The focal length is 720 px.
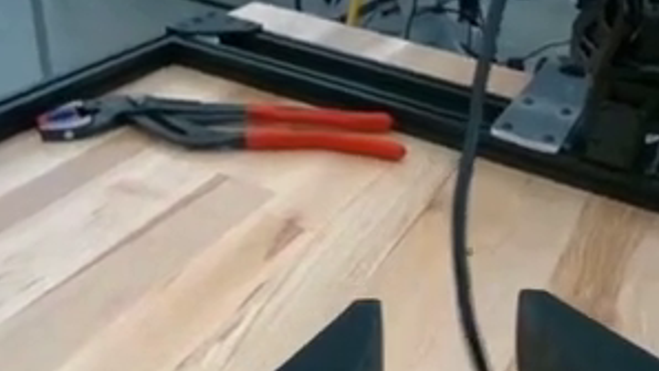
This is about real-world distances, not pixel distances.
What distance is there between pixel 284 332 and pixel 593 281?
18.9 centimetres

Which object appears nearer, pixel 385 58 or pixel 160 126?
pixel 160 126

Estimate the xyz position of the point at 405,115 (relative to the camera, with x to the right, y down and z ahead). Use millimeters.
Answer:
(60, -54, 558)

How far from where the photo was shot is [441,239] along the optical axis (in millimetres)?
442

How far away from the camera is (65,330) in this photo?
14.06 inches

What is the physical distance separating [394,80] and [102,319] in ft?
1.10

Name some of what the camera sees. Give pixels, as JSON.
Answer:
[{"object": "cord", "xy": [463, 217]}]

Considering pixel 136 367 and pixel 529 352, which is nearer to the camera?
pixel 529 352

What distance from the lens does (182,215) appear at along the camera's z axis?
450mm

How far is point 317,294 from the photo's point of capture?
0.39 meters

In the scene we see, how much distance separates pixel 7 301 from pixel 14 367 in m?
0.05

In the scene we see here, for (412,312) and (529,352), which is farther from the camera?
(412,312)

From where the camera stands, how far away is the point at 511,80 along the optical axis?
0.67 metres

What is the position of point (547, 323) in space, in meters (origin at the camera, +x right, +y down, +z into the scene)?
(0.029, 0.018, 0.092)

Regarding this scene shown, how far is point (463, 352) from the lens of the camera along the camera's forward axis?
0.36 metres

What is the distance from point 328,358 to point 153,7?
3006mm

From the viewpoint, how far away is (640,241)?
17.88 inches

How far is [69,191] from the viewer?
0.47 m
